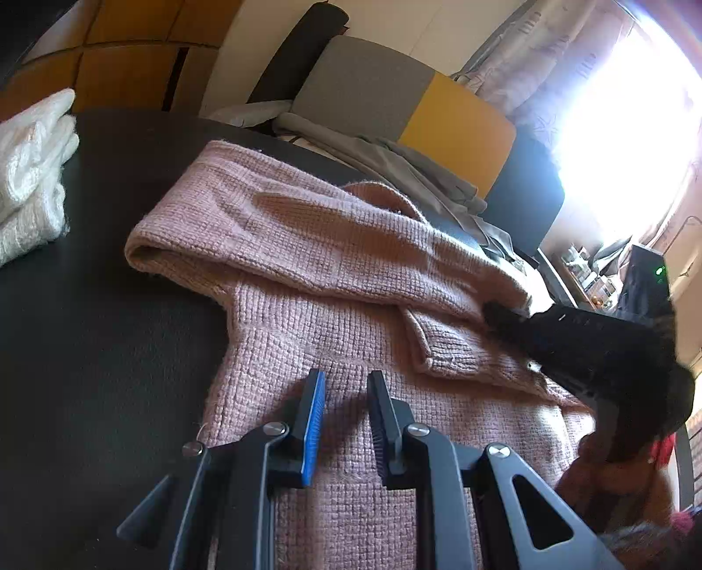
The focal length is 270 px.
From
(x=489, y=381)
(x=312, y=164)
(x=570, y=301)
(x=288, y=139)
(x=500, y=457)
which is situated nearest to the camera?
(x=500, y=457)

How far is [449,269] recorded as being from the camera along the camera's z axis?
0.197 metres

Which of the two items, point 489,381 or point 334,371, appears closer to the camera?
point 334,371

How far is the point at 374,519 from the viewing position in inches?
3.56

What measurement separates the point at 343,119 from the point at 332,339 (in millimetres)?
867

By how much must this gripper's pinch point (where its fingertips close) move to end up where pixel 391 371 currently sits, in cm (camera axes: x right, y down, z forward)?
(2.5, 0.3, 1.5)

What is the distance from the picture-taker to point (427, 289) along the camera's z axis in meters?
0.178

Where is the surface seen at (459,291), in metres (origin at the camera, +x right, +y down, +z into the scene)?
(0.088, -0.009, 0.197)

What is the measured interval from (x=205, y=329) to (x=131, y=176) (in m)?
0.196

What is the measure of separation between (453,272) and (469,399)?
0.097 meters

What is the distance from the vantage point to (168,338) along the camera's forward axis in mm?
113

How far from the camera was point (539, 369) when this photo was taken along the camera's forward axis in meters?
0.184

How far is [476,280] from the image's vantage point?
204 mm

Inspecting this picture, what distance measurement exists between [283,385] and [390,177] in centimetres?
66.4

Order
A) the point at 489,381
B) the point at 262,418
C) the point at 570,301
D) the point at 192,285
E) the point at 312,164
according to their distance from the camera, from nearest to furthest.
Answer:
1. the point at 262,418
2. the point at 192,285
3. the point at 489,381
4. the point at 312,164
5. the point at 570,301

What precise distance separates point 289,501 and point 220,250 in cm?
12.2

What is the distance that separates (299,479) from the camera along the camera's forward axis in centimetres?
6.4

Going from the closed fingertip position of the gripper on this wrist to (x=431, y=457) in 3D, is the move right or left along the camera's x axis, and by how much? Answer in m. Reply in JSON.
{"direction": "right", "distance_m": 0.024}

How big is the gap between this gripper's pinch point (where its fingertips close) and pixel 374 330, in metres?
0.036

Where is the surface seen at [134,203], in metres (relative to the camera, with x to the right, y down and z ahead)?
(-0.172, -0.081, 0.156)

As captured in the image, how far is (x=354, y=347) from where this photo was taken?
0.144 m

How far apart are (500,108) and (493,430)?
3.840 ft

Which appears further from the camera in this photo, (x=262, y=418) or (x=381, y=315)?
(x=381, y=315)

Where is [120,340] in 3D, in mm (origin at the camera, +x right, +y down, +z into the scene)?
(-113, 19, 98)

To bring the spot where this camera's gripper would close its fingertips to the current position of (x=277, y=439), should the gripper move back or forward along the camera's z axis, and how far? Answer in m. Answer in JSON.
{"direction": "back", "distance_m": 0.057}

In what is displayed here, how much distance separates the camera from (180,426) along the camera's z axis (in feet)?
0.298

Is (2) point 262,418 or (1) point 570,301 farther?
(1) point 570,301
